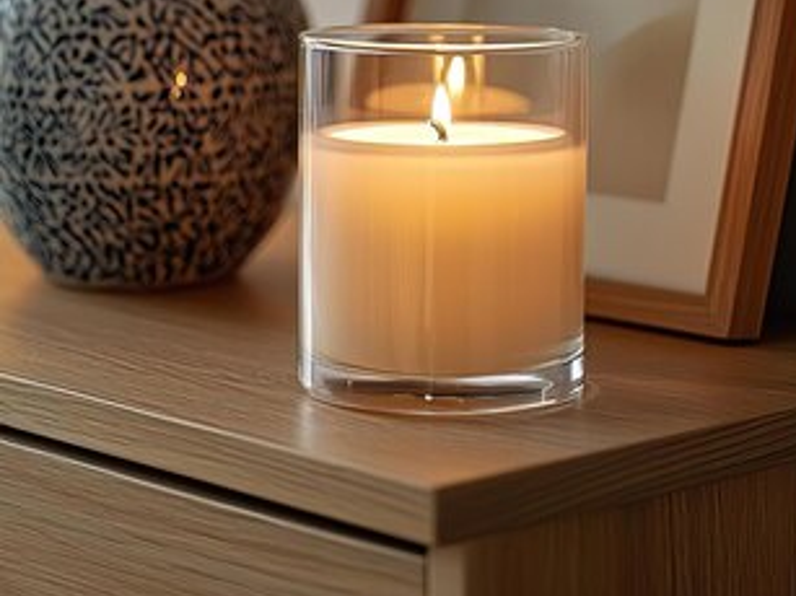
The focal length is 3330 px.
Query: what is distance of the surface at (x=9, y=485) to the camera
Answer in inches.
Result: 37.4 inches
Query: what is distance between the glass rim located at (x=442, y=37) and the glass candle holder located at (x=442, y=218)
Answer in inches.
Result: 2.8 inches
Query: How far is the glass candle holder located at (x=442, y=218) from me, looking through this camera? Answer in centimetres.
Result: 91.3 centimetres
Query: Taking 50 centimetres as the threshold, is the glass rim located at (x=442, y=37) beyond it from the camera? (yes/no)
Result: Yes
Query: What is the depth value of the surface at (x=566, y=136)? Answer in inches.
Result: 36.9 inches
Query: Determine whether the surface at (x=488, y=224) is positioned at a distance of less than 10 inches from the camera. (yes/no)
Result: No
